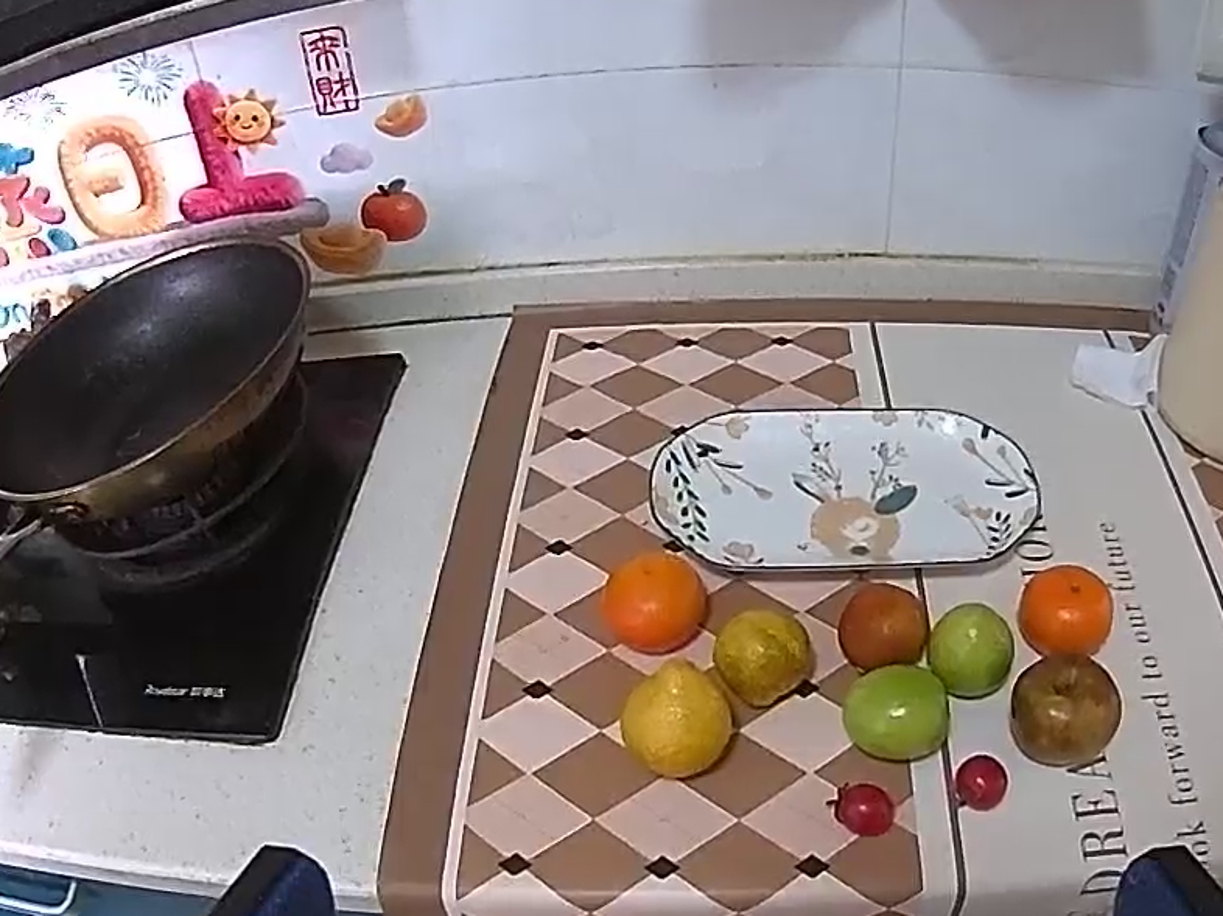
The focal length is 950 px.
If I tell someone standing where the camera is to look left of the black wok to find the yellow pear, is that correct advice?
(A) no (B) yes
A

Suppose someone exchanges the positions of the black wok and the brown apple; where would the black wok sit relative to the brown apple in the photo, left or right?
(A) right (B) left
A

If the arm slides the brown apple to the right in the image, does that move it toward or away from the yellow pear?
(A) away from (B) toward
A

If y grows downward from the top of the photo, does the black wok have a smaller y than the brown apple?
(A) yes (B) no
A

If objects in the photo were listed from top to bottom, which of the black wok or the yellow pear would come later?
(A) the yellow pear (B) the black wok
A

